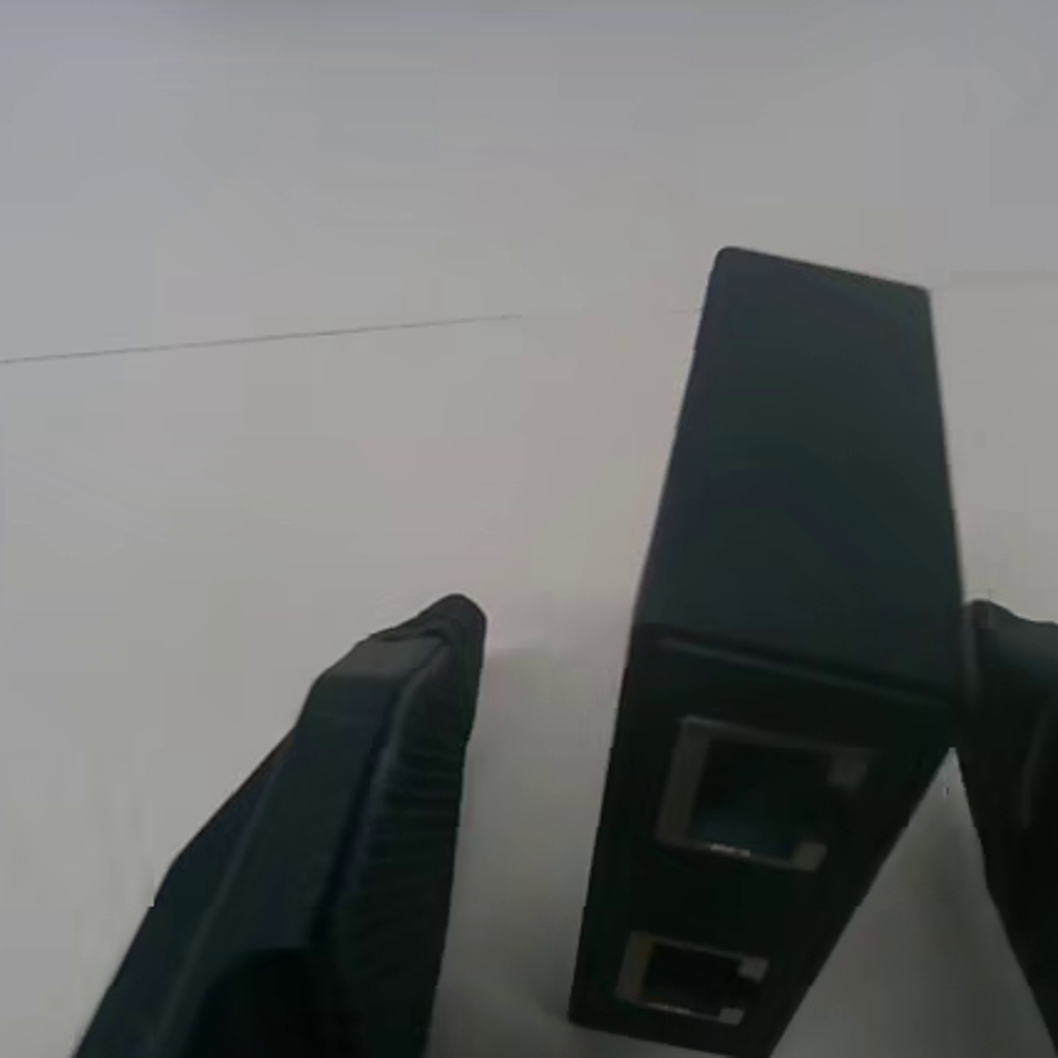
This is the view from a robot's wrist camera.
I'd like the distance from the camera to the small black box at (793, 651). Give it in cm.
Depth: 6.1 centimetres.
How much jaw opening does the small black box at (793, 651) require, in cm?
Something like 2.1 centimetres.
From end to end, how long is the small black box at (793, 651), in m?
About 0.072 metres.
